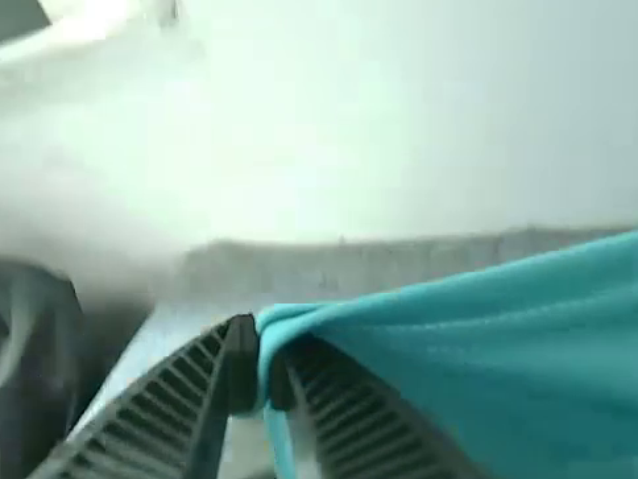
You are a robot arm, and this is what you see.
| distance from camera to the point at x=53, y=82 | 61 centimetres. |
| the point at x=30, y=186 camera distance | 72 centimetres. |
| true distance the point at x=481, y=166 to the point at x=53, y=82 | 44 centimetres. |
